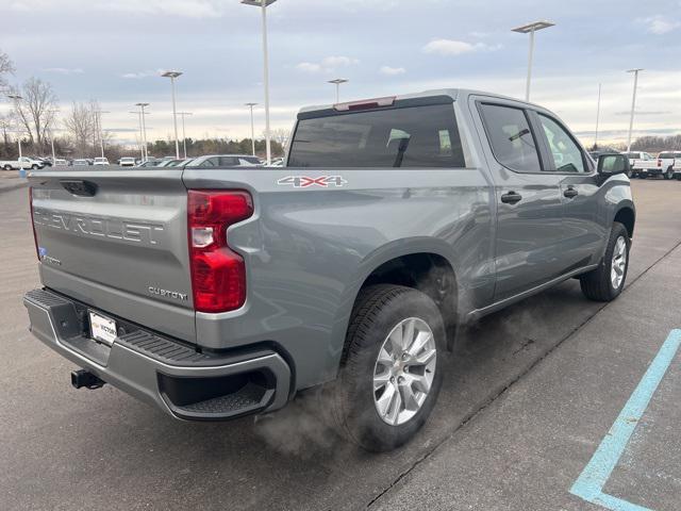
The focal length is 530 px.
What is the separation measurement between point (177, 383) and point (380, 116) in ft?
7.72

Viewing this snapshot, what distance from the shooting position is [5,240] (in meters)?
10.2

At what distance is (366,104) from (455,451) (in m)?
2.33

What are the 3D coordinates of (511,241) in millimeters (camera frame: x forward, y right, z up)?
(3504, 1122, 94)

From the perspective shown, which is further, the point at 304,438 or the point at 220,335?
the point at 304,438

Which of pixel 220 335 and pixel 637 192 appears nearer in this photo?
pixel 220 335

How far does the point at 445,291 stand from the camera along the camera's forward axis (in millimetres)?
3197

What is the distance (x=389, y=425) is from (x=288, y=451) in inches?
22.1

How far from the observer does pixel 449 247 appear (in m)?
2.97

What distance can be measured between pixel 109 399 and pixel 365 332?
76.9 inches

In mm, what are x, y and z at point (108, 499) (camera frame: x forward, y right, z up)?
(2443, -1065, -1119)

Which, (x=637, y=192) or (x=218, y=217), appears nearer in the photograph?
(x=218, y=217)

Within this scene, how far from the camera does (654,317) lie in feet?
16.2

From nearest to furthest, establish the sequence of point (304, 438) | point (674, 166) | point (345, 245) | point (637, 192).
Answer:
point (345, 245) < point (304, 438) < point (637, 192) < point (674, 166)

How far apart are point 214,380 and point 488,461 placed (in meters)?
1.47

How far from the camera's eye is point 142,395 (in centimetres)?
217

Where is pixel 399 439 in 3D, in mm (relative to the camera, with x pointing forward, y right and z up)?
(2742, 304, -944)

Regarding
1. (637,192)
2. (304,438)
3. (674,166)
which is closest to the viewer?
(304,438)

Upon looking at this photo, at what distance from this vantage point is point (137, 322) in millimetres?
2350

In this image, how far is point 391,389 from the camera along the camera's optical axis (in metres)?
2.71

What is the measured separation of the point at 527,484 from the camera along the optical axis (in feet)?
8.18

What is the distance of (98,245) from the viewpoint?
247cm

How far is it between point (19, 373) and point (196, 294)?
8.57 ft
